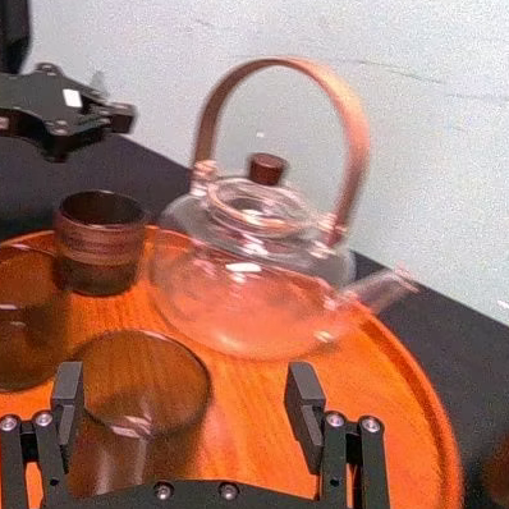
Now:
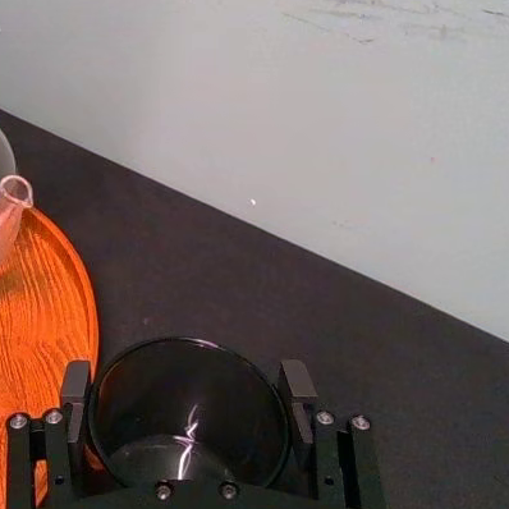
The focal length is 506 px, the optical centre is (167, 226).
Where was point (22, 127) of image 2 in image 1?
hidden
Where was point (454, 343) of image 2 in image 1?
out of view
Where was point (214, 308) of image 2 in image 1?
[506, 387]
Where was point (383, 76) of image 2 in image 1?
out of view
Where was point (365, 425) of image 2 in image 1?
on the gripper
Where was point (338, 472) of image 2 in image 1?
on the gripper
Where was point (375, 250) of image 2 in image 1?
out of view
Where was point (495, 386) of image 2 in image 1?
out of view
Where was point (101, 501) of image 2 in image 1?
on the gripper
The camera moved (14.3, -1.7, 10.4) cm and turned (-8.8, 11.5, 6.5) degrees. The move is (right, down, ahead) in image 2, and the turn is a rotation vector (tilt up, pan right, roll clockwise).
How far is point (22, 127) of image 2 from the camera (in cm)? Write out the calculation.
Same point in image 1: hidden, so can't triangulate
Estimated depth: about 49.7 cm
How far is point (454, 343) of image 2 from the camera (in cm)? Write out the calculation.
Same point in image 1: out of view, so can't triangulate
Estimated depth: about 30.0 cm
